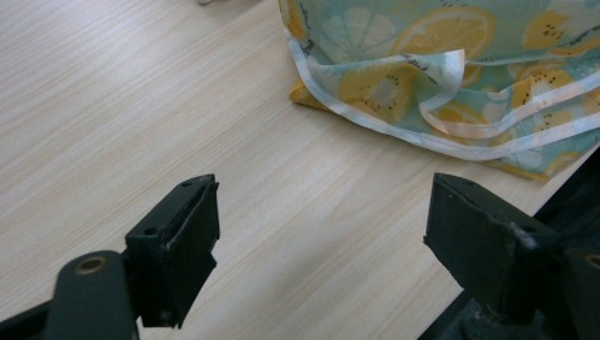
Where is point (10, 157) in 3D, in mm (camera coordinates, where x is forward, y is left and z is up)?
(190, 180, 8)

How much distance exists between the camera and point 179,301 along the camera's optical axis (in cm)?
7.1

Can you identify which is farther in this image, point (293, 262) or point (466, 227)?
point (293, 262)

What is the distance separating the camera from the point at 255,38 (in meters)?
0.22

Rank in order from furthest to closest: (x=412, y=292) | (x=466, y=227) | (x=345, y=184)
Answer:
(x=345, y=184)
(x=412, y=292)
(x=466, y=227)

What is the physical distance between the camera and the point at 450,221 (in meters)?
0.09

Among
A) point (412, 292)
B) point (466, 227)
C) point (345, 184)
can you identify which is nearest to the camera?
point (466, 227)

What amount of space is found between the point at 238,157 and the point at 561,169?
0.574 feet

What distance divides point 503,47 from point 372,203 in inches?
3.92

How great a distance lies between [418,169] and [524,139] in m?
0.05

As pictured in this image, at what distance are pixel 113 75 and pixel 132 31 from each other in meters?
0.04

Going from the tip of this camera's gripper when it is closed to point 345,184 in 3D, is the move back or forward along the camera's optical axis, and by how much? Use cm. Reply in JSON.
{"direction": "forward", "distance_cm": 5.7}

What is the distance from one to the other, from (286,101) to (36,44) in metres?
0.20

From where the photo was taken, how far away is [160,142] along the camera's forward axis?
18.9 centimetres

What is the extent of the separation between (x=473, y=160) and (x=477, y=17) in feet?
0.25

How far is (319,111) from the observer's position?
191mm

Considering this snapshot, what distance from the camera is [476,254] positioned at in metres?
0.08

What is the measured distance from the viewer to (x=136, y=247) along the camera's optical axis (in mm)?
65

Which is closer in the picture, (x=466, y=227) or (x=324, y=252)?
(x=466, y=227)

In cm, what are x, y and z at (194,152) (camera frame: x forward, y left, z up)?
(18.4, 6.3, 1.1)

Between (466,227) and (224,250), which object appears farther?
(224,250)

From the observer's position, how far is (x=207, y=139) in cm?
18.8

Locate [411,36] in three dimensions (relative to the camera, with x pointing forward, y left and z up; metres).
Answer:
(0.138, -0.050, 0.061)

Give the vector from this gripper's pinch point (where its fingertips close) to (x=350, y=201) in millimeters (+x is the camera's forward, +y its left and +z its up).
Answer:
(53, -18, -10)

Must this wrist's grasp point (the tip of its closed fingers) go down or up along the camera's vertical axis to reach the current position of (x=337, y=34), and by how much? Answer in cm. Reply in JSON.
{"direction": "up", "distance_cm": 7.4}

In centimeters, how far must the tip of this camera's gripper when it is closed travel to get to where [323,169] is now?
6.2

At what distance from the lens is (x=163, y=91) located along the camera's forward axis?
0.20 m
